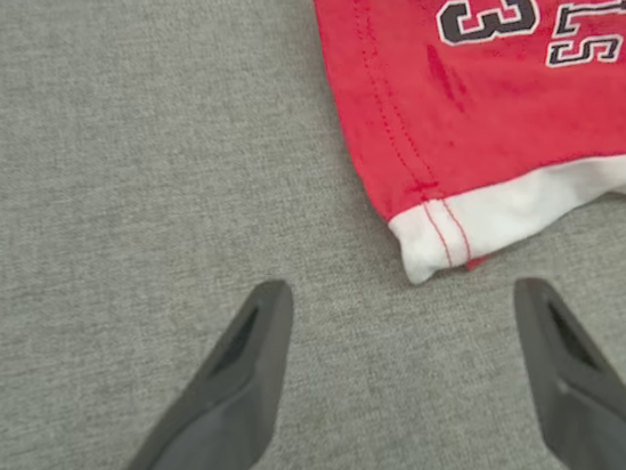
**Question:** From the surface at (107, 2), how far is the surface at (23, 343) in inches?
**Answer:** 4.4

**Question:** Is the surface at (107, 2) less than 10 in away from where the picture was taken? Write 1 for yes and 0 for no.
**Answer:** 1

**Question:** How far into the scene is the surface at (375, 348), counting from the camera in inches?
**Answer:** 5.6

